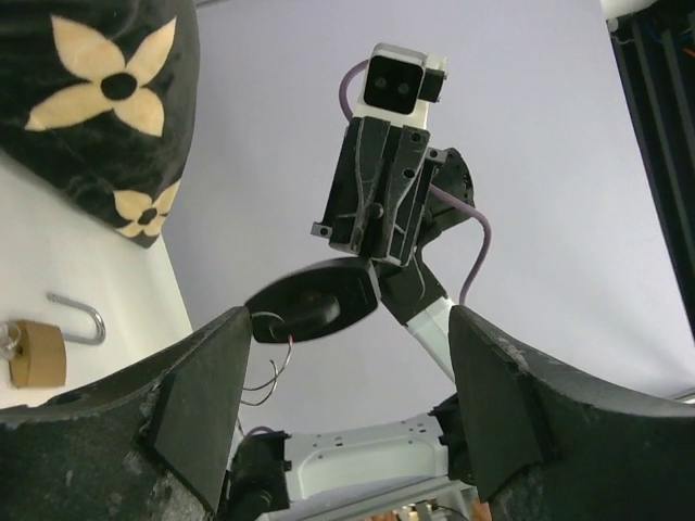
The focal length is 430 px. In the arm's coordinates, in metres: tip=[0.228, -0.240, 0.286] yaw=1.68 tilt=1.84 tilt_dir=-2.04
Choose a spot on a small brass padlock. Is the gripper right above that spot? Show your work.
Small brass padlock: pixel (39, 363)
Spot straight below the gripper: left of the picture
Offset right in the picture ≈ -0.045 m (as if seen from straight overhead; perspective puts the point's pixel right of the landing spot)
Offset up in the picture ≈ 0.209 m
Picture right, in the arm's axes = (cos(yaw), sin(yaw)) = (cos(1.68), sin(1.68)) = (-0.109, 0.994)
Picture up, in the arm's axes = (-sin(yaw), cos(yaw)) = (-0.994, -0.109)
Move = offset right × picture right + offset up × picture up = -0.045 × (-0.109, 0.994) + 0.209 × (-0.994, -0.109) = (-0.203, -0.068) m
Target = tip + move = (0.228, -0.240) + (-0.203, -0.068) = (0.025, -0.308) m
Length of the move = √((-0.203)² + (-0.068)²) = 0.214 m
Lined up (within 0.02 m)? 0.214 ≥ 0.02, so no
